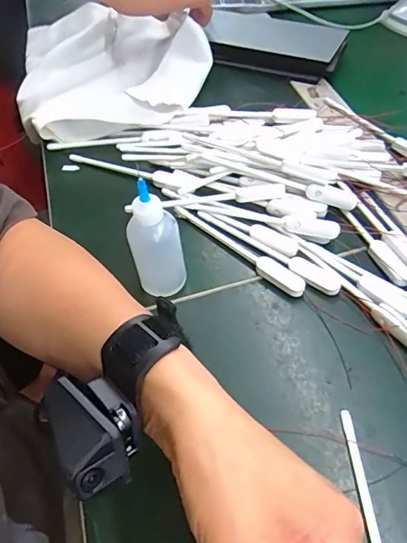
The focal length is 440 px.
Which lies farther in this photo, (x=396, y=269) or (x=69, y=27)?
(x=69, y=27)

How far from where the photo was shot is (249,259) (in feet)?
1.22

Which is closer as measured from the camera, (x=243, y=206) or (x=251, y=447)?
(x=251, y=447)

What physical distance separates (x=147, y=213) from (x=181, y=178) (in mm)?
141

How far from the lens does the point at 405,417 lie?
11.21 inches

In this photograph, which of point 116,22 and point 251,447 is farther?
point 116,22

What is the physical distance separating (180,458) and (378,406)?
0.16m

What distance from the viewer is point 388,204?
0.39 m

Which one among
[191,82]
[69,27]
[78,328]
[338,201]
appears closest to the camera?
[78,328]

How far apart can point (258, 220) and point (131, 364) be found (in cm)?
21.0

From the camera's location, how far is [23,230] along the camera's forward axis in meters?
0.32

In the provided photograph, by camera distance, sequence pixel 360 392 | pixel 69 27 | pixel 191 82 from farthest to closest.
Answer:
pixel 69 27, pixel 191 82, pixel 360 392

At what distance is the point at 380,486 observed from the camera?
0.861 ft

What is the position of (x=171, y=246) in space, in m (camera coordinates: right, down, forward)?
(-0.022, -0.018, 0.319)

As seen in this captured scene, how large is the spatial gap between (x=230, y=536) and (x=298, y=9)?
2.185 feet

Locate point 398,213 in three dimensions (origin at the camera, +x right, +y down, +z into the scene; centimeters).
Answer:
(17.4, -5.1, 38.6)

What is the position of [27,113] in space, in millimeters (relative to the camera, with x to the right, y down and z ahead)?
(-197, -177, 506)

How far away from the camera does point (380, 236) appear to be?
14.36 inches

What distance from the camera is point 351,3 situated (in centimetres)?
63.8

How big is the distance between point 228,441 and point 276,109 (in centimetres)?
37.1

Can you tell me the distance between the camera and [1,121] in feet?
4.20

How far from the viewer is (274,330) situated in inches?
13.04

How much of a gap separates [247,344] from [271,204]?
13.7 centimetres
